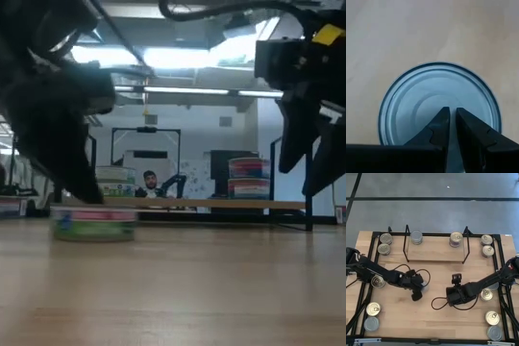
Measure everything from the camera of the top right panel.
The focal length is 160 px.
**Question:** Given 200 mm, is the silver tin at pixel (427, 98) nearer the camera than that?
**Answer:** yes

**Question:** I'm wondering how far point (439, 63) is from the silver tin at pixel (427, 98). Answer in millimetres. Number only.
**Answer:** 32

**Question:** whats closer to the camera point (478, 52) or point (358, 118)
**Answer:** point (358, 118)

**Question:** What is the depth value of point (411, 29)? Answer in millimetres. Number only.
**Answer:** 142

